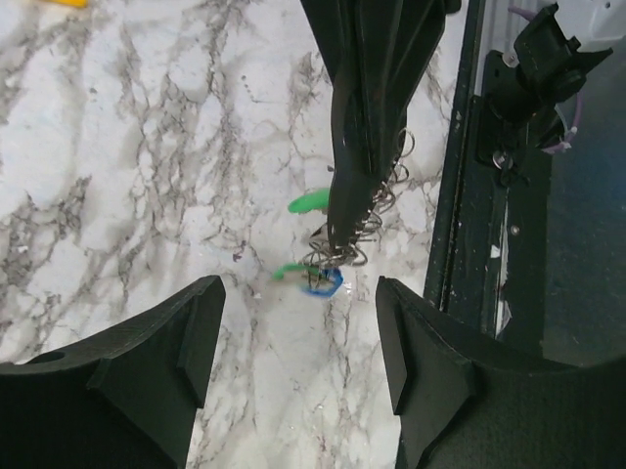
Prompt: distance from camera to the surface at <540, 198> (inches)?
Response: Looks like 20 inches.

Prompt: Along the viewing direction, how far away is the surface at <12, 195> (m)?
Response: That's 0.37 metres.

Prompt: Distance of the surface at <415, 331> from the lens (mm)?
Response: The surface at <415, 331> sits about 98 millimetres away.

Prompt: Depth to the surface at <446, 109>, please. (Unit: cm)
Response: 52 centimetres.

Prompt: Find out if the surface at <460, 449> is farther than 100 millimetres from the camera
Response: No

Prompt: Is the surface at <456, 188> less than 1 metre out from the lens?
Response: Yes

